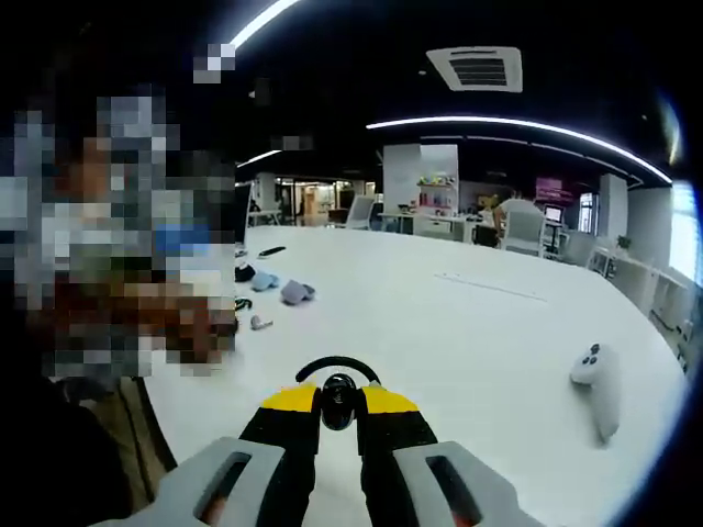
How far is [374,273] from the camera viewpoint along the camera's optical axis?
553 mm

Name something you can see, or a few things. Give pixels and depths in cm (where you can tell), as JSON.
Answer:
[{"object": "black earbud", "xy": [338, 389], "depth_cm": 10.4}, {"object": "white table", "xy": [461, 329], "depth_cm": 30.3}, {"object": "white controller", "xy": [594, 379]}]

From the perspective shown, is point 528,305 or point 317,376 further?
point 528,305

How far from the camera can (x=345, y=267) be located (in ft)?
2.00

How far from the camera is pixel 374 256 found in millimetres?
720

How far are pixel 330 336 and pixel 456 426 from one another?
197 millimetres

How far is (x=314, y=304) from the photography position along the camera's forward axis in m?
0.40

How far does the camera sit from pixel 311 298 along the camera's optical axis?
418 millimetres

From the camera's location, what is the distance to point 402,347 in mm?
275

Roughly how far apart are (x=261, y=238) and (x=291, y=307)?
0.84 meters

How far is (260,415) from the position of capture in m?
0.07

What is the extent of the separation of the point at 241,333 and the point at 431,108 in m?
4.05

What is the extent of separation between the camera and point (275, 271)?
58.4cm

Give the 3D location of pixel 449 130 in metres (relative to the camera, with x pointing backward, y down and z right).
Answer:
(-3.724, -3.066, 2.220)

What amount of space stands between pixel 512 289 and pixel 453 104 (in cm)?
358.9

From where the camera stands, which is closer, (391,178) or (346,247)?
(346,247)

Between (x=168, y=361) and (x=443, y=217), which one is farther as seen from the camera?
(x=443, y=217)

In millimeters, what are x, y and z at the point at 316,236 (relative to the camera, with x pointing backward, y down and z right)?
(-1131, -203, -128)
